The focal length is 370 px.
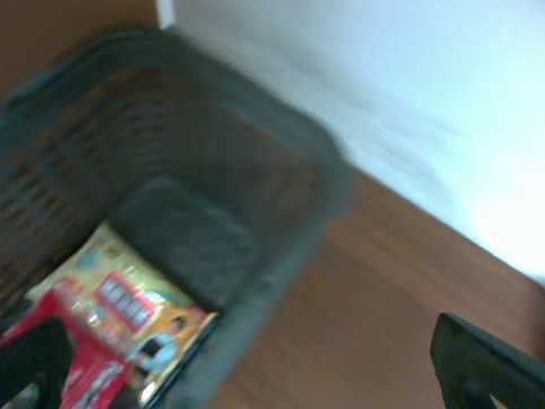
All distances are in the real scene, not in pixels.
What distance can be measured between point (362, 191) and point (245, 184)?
267mm

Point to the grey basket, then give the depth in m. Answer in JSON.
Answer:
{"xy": [232, 92], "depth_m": 0.371}

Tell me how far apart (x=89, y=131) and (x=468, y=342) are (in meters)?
0.422

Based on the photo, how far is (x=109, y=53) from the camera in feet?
1.187

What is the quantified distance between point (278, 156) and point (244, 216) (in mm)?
172

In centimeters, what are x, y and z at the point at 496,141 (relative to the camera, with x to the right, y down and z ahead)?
(28.7, -8.1, 48.5)

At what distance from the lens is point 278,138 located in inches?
14.61

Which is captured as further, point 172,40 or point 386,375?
point 386,375

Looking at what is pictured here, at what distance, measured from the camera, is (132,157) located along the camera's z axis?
1.645ft

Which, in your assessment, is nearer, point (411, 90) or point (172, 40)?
point (172, 40)

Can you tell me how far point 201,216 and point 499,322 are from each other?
1.624 feet

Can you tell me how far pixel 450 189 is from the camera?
0.594 meters

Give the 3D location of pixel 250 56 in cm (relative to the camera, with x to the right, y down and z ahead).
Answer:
(-3.9, -25.6, 63.6)

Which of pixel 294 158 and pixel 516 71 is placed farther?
pixel 516 71

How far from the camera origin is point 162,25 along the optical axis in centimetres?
69.9

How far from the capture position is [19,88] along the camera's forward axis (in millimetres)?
320

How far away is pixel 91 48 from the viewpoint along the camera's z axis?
34.5cm

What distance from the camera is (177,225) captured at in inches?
21.69
